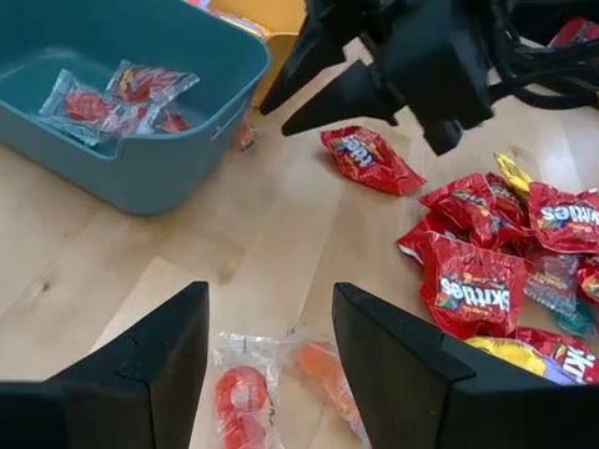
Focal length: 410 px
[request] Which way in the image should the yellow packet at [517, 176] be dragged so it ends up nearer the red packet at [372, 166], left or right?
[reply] Left
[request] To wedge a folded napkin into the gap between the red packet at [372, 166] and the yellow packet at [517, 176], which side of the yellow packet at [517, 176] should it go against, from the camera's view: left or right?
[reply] Left
